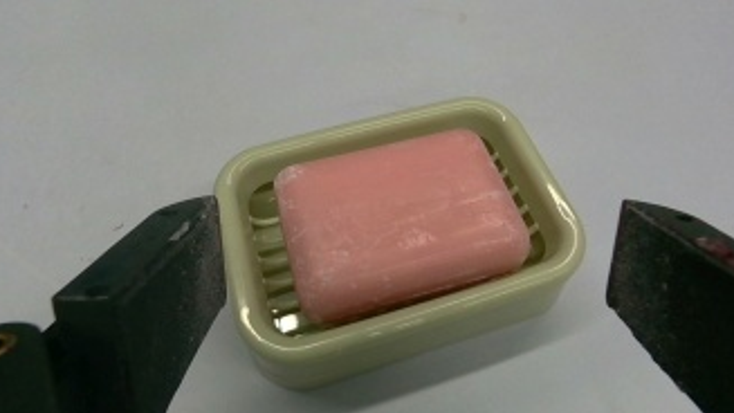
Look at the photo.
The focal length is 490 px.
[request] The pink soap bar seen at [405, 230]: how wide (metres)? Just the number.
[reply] 0.053
